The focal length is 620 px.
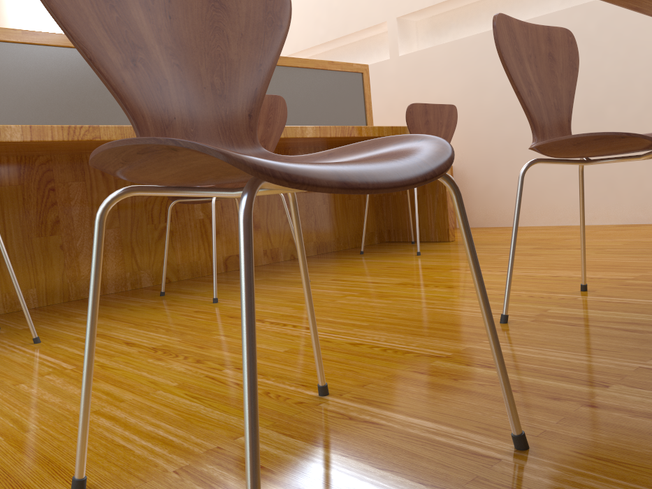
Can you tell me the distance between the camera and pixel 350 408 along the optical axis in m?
0.95

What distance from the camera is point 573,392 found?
933 millimetres

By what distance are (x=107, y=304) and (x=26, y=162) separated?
1.98ft

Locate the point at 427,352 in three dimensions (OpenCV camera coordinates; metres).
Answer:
(0.20, 0.21, 1.22)

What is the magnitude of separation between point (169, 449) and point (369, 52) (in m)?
4.36

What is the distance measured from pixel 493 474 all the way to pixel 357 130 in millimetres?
2234

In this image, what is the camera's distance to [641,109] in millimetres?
3227

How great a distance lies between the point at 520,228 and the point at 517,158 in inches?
17.0

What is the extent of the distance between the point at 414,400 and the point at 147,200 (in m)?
1.90

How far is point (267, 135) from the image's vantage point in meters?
2.20

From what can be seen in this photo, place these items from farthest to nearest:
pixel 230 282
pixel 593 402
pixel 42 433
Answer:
pixel 230 282, pixel 42 433, pixel 593 402

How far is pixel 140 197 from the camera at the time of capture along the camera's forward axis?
2.57m

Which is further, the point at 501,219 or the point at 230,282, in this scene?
the point at 501,219

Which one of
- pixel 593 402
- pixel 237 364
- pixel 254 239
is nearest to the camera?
pixel 593 402

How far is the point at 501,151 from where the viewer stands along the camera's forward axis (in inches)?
151

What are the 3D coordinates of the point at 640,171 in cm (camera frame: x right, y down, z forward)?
(166, -38, 327)

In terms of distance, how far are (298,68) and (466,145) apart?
136 cm

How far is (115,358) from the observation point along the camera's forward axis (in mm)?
1403

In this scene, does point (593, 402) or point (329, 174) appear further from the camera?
point (593, 402)

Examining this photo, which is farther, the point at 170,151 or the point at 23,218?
the point at 23,218

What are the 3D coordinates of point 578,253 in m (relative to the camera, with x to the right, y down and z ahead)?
(0.98, 0.04, 2.40)

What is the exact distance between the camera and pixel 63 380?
126cm

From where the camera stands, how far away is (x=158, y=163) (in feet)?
1.90
